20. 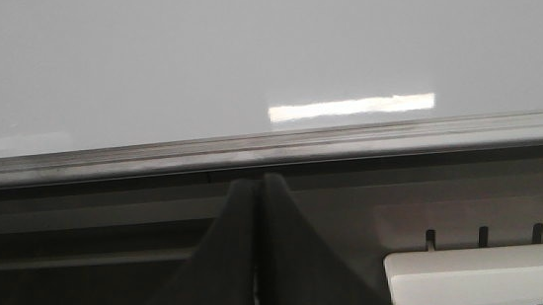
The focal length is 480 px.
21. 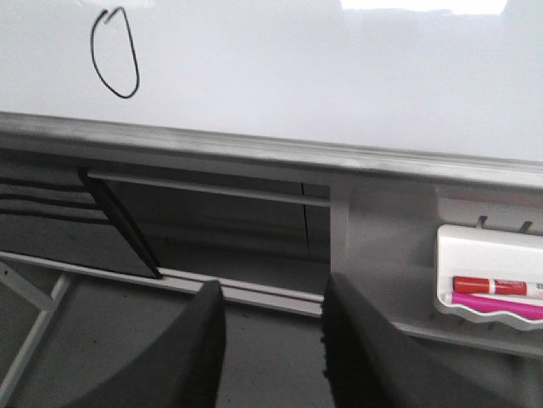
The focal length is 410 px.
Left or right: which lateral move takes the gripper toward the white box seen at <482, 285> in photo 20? right
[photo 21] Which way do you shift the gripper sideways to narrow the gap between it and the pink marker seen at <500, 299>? right
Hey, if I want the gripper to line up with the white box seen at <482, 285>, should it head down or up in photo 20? down
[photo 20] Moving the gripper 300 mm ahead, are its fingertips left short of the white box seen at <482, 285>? nope
